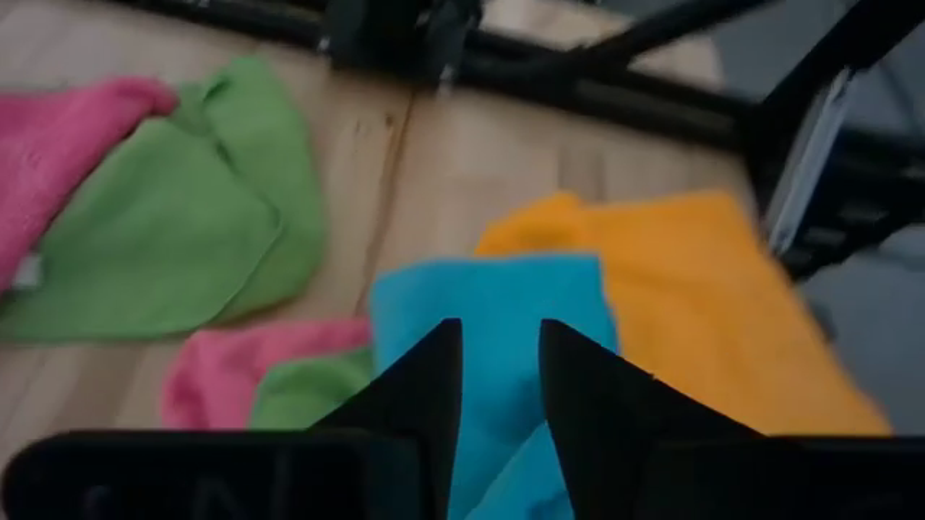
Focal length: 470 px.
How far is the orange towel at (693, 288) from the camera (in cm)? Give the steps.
Actual size ~ 28.9 cm
Endpoints: (559, 194), (886, 423)
Size in pixels = sqrt((886 - 559)**2 + (423 - 194)**2) = 399 px
Depth = focal length * actual size / size in pixels = 470 * 28.9 / 399 = 34.0 cm
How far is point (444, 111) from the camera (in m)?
0.413
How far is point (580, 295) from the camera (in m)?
0.286
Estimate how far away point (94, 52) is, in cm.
36.8
